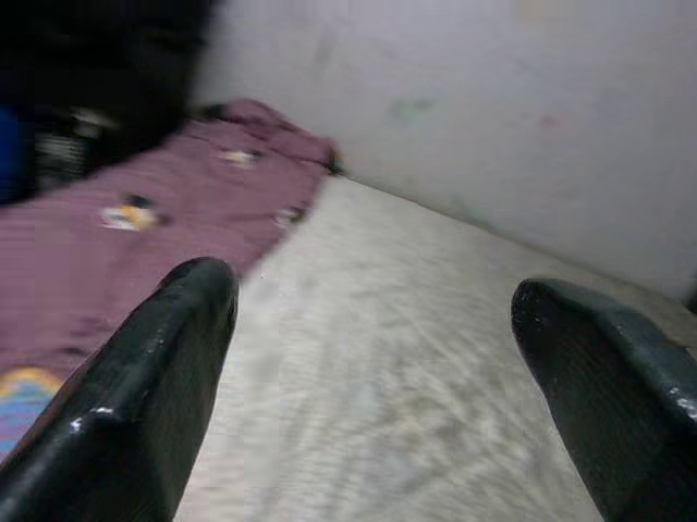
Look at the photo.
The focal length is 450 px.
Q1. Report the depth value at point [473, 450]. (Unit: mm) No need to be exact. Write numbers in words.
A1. Six hundred fourteen millimetres.

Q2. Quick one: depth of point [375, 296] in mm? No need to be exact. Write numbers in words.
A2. Eight hundred seventy-seven millimetres.

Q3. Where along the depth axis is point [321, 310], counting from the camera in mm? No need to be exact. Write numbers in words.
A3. Seven hundred eighty-two millimetres.

